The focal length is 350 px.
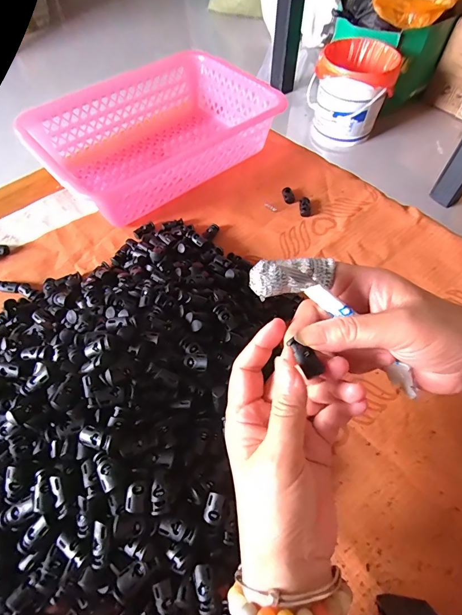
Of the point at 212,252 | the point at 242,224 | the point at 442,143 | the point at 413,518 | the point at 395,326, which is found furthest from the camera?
the point at 442,143

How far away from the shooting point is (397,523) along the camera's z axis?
26.9 cm

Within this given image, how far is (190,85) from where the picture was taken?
1.834 feet

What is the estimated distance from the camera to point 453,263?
0.411 meters

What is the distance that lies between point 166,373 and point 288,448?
0.117 meters

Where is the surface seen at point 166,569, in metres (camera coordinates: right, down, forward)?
(-0.042, 0.171, 0.228)

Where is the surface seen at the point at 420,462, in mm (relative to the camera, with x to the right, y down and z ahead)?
(158, 130, 294)

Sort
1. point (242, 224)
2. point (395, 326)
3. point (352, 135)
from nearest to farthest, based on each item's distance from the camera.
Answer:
1. point (395, 326)
2. point (242, 224)
3. point (352, 135)

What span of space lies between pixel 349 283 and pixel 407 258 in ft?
0.758

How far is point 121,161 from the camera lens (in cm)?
51.3

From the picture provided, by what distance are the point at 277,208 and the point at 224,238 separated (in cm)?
8.5

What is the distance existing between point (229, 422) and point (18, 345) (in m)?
0.212

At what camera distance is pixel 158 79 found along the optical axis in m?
0.526

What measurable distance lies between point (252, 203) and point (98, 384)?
309 millimetres

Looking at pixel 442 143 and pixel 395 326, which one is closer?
pixel 395 326

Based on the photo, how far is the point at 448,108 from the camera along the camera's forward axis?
1.449 meters

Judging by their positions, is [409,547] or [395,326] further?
[409,547]

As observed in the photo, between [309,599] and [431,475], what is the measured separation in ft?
0.542

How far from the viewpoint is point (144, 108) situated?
53.8cm

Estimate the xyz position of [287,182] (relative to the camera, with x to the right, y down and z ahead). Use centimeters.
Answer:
(7.8, -17.4, 48.7)

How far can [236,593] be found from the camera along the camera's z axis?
0.638 ft

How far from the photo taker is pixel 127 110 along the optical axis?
0.523 m

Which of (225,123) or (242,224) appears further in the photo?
(225,123)
